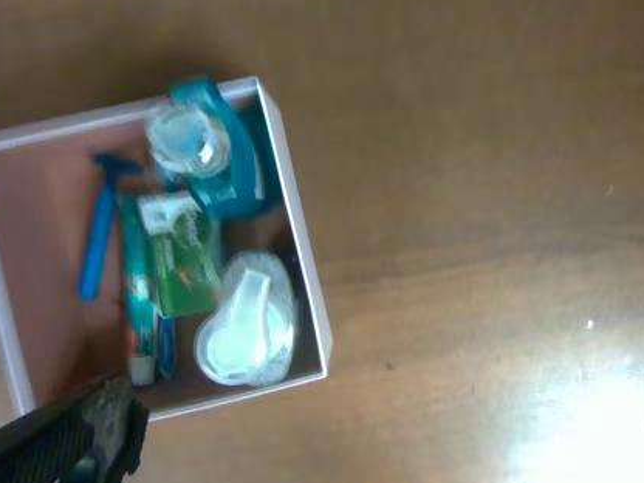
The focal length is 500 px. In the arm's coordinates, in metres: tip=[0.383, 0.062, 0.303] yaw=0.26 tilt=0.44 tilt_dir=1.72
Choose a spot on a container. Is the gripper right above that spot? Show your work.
Container: pixel (27, 174)
Spot straight below the gripper: (356, 259)
Error right in the image: about -0.243 m
Error up in the image: about 0.065 m
Image right, in the arm's axes = (cos(yaw), sin(yaw)) = (cos(0.26), sin(0.26)) = (0.966, 0.257)
Image up, in the arm's axes = (-sin(yaw), cos(yaw)) = (-0.257, 0.966)
Move = error right * image right + error up * image up = -0.243 * (0.966, 0.257) + 0.065 * (-0.257, 0.966) = (-0.251, 0.000) m
Goal = tip + move = (0.383, 0.062) + (-0.251, 0.000) = (0.132, 0.062) m
Length of the move = sqrt((-0.251)^2 + 0.000^2) = 0.251 m
Lined up (within 0.02 m)? 0.251 >= 0.02, so no
